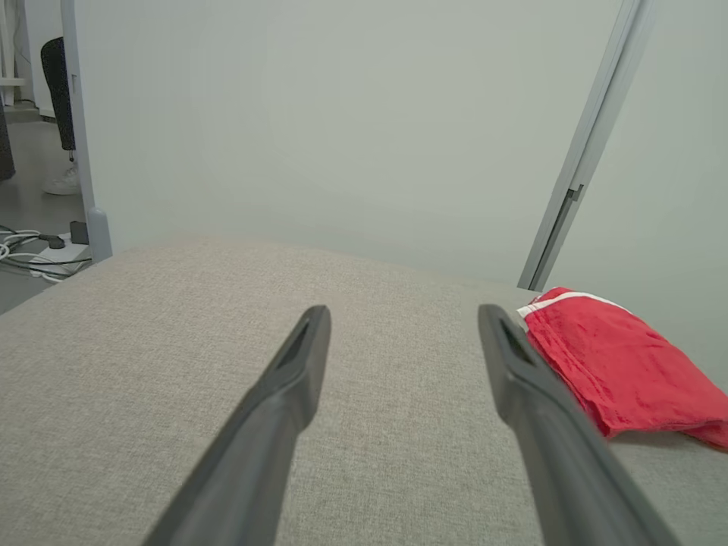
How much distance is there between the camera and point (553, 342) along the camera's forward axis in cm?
33.2

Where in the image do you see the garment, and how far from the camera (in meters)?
[625, 365], 0.287 meters

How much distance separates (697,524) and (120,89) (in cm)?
111.1

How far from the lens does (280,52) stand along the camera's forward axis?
30.04 inches

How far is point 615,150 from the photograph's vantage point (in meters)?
0.732

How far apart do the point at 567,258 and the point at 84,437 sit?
89.2 centimetres

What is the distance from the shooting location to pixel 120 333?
1.048 ft

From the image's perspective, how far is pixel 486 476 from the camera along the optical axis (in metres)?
0.228

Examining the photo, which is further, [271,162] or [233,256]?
[271,162]

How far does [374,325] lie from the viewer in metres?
0.365

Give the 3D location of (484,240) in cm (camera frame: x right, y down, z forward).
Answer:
(27.9, -7.6, 83.4)

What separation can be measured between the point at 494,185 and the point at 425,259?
227 millimetres

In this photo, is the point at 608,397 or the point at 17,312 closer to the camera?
the point at 608,397

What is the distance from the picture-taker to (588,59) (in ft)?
2.226

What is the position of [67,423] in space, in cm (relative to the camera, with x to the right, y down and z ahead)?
(-18.0, 9.2, 23.7)

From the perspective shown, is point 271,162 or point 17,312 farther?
point 271,162

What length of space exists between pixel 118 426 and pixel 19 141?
2752 mm

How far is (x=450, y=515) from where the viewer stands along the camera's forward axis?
206 mm
